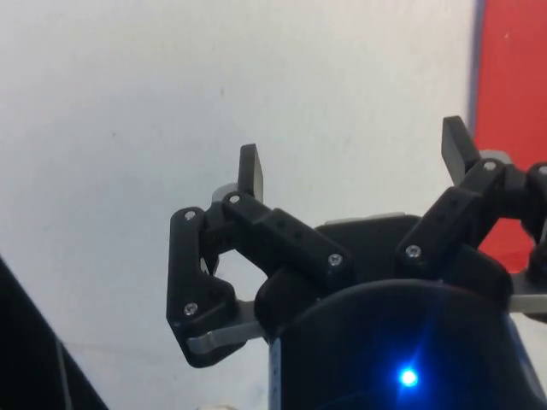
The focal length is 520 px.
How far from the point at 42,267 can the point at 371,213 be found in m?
0.39

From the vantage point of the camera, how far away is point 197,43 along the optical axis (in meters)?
0.45

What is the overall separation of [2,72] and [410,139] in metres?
0.38

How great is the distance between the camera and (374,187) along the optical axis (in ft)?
1.84

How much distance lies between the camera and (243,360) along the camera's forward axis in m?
0.76

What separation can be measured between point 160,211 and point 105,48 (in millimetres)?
184

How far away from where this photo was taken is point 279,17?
44.1 cm

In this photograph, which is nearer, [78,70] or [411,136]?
[78,70]

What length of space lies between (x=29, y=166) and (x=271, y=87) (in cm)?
25.5

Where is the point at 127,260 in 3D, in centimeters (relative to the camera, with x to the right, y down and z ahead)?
(-17.4, 5.5, 61.6)

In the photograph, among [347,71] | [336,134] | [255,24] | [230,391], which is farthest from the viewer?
[230,391]

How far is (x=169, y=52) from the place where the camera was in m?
0.46

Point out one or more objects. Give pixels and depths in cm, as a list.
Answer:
- tray (514,112): 50.8 cm

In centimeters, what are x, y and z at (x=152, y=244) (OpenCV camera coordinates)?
(-14.2, 3.5, 60.1)

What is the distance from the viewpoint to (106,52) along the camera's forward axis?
17.81 inches

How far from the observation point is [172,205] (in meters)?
0.56

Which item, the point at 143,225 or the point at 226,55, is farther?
the point at 143,225

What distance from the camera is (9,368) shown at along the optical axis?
0.75 m
